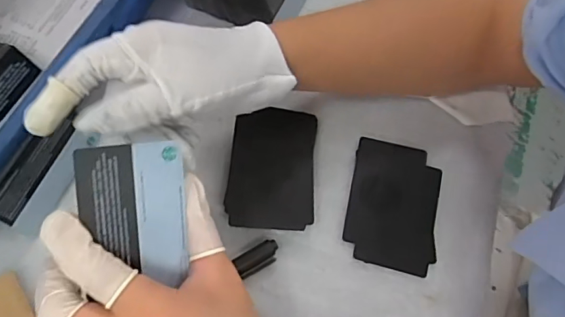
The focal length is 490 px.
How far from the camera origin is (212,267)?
0.853 feet

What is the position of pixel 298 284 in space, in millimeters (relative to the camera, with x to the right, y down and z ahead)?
(11, 88, 340)

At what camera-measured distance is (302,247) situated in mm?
351

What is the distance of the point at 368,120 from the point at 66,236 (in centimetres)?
23.9

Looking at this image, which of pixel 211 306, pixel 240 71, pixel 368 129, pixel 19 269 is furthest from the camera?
pixel 368 129

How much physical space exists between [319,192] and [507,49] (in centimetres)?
16.7

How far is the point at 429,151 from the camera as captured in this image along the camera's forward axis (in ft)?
1.248

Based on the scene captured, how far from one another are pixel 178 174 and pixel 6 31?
0.249 meters

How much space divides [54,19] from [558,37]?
37.6 cm

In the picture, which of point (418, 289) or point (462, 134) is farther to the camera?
point (462, 134)

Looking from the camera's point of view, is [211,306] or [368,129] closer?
[211,306]

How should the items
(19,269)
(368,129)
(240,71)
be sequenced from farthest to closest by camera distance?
(368,129) > (19,269) > (240,71)

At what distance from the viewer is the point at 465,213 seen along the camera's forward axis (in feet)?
1.199

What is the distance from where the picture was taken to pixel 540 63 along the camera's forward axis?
0.311 meters

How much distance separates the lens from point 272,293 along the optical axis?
0.336 metres

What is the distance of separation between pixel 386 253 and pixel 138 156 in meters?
0.190

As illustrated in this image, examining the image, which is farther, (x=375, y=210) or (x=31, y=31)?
(x=31, y=31)

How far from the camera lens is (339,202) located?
36.4 cm

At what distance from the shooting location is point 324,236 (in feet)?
1.163

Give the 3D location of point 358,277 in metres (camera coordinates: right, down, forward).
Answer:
(0.053, 0.083, 0.342)

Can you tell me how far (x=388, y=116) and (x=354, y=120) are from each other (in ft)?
0.092

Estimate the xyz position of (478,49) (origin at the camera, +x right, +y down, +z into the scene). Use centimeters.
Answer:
(13.8, -7.7, 34.4)

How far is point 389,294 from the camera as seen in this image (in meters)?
0.339
